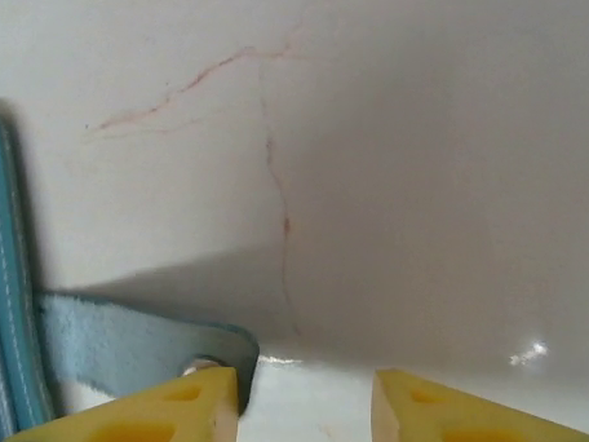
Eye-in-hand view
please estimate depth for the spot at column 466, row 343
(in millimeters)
Roughly 104 millimeters
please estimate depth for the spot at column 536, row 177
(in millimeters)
Roughly 95 millimeters
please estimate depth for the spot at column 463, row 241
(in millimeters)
Roughly 100 millimeters
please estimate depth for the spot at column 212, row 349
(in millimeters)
Roughly 110 millimeters
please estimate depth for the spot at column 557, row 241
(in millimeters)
Roughly 97 millimeters
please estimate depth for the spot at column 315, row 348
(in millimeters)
Roughly 110 millimeters
